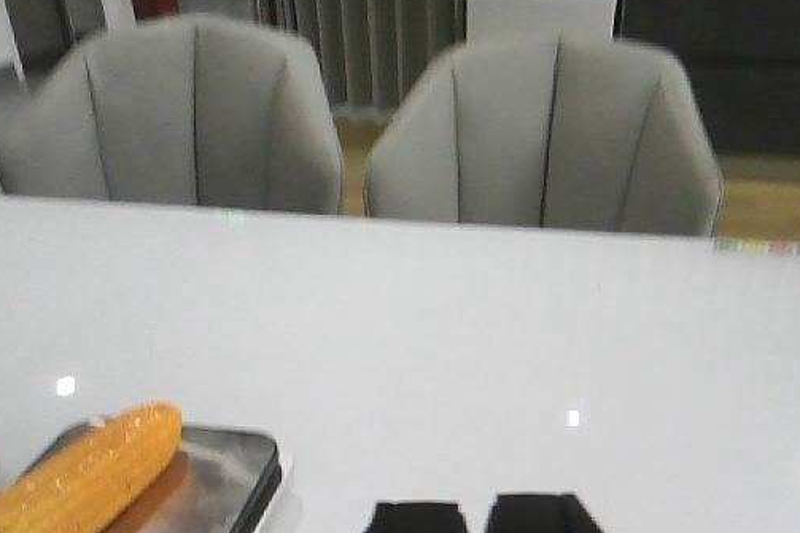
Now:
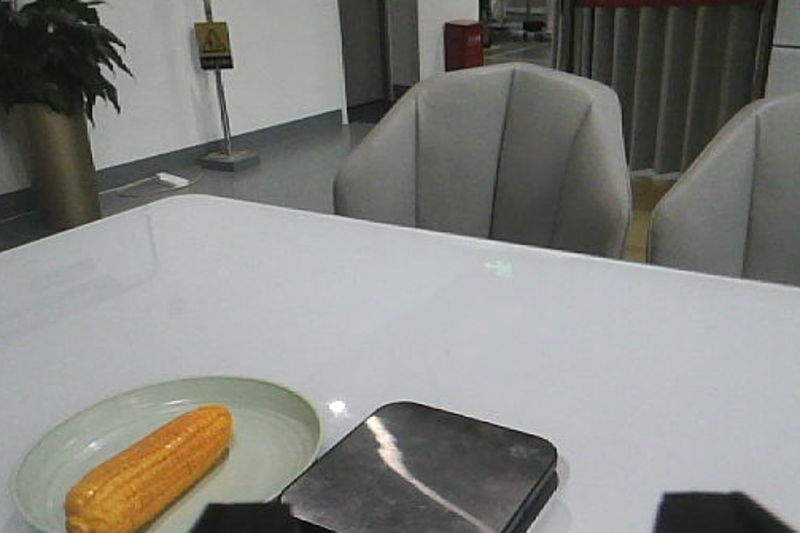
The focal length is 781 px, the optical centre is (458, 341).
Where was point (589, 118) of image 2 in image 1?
[286, 72]
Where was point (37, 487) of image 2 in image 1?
out of view
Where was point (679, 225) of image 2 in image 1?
[392, 174]
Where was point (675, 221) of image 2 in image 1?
[387, 171]
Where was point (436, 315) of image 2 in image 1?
[136, 303]
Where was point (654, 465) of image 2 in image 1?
[383, 434]
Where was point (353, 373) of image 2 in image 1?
[37, 386]
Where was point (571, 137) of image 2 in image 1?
[270, 93]
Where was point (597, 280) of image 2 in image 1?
[313, 243]
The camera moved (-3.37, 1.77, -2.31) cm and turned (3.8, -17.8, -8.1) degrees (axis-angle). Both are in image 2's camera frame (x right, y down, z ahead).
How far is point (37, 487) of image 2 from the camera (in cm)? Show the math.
Same point in image 1: out of view, so can't triangulate
Estimated depth ≈ 51.5 cm
